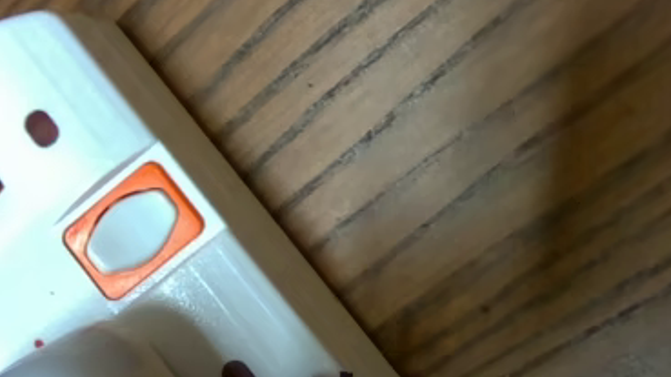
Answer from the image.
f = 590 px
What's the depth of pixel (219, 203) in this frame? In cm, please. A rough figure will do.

10 cm

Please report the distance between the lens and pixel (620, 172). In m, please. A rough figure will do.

0.10 m

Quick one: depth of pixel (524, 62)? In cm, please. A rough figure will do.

10 cm

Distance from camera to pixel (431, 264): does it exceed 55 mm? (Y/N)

Y

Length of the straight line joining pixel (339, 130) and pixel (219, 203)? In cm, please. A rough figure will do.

3 cm

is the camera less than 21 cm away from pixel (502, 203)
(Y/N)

Y

